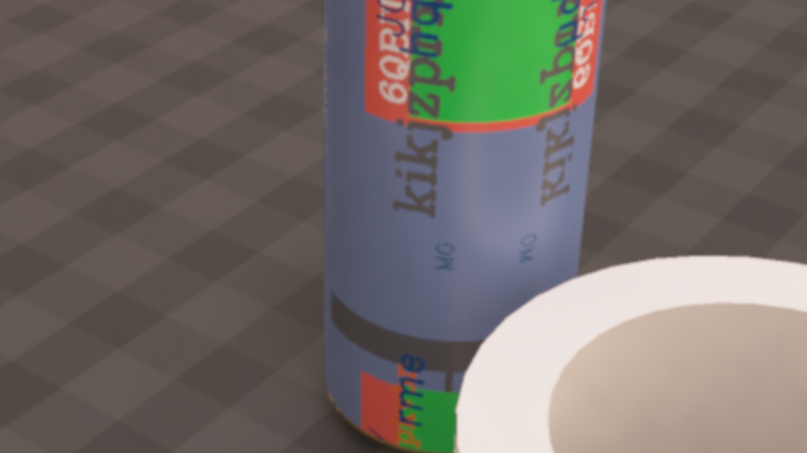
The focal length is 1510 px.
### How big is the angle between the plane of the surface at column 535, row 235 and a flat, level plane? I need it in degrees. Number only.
90

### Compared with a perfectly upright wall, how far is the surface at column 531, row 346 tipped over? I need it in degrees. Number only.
90

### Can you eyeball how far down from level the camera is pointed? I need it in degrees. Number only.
33

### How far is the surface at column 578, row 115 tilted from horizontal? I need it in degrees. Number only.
90

